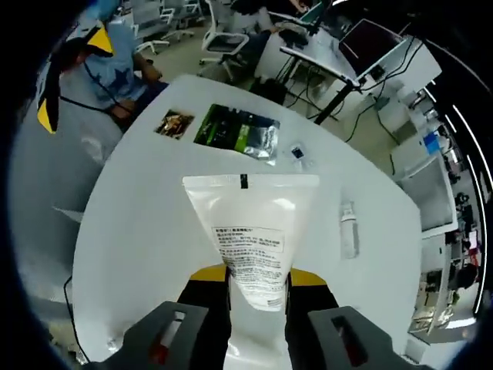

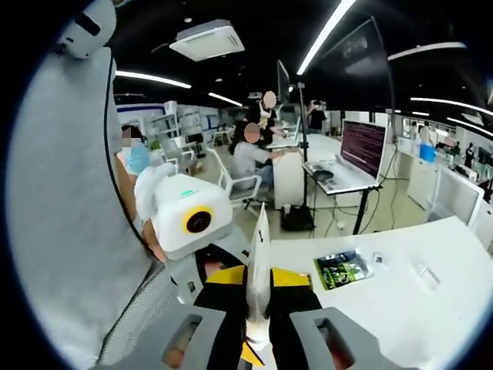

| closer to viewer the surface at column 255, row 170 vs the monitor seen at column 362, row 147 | the monitor seen at column 362, row 147 |
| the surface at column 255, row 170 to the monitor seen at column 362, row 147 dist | 123.5cm |
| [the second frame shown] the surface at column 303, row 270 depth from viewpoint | 39.0cm |
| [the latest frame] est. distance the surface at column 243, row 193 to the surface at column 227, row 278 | 158.7cm |
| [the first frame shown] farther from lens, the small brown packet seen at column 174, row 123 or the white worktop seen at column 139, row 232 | the small brown packet |
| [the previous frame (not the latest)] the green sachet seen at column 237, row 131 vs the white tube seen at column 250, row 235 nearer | the white tube |
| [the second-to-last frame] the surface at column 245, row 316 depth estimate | 20.0cm |
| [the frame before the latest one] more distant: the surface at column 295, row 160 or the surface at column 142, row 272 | the surface at column 295, row 160 |
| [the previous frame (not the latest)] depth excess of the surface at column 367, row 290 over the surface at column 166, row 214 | 6.6cm |
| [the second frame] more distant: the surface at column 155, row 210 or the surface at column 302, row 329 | the surface at column 155, row 210 |
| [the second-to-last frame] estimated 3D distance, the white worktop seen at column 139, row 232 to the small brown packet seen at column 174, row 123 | 20.8cm |
